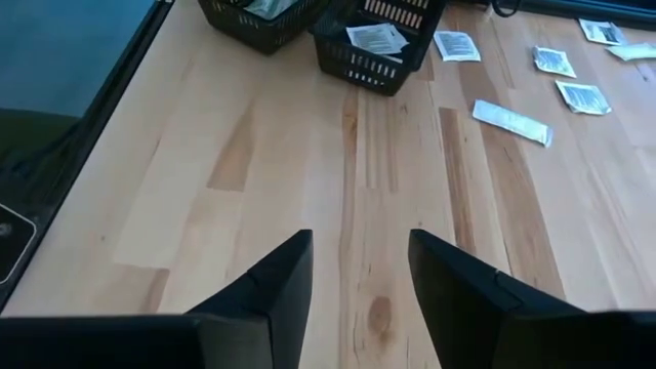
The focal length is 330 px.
Q: Could you tell me the side and height adjustment to line the gripper up with the square white packet @ 456,46? A rough figure will do. Write numbers in words.
A: Right: fourteen centimetres; up: seven centimetres.
Q: my fingertips and the white strip wrapper @ 493,114: how far apart? A rough figure will do. Write numbers in words.
A: Thirty-two centimetres.
Q: What is the remaining forward travel for the fingers to reach the square white packet @ 456,46? A rough figure will do. Write numbers in words.
A: Thirty-six centimetres.
